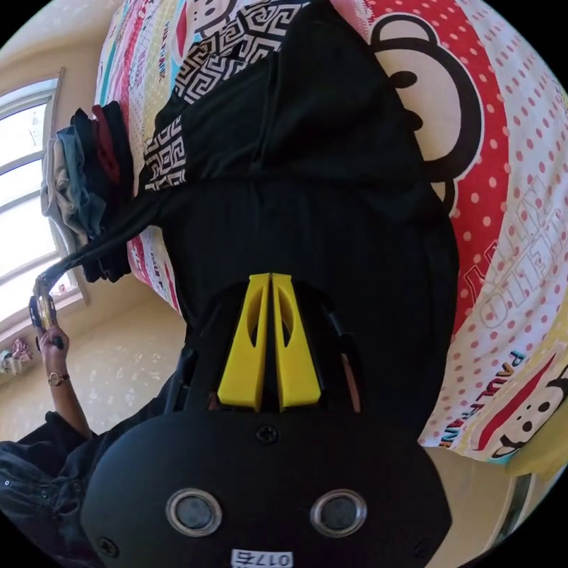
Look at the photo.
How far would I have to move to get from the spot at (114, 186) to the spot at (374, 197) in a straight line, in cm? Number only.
49.3

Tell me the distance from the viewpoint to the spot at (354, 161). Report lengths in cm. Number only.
11.9

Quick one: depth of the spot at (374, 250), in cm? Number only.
13.6

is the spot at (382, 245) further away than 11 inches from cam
no

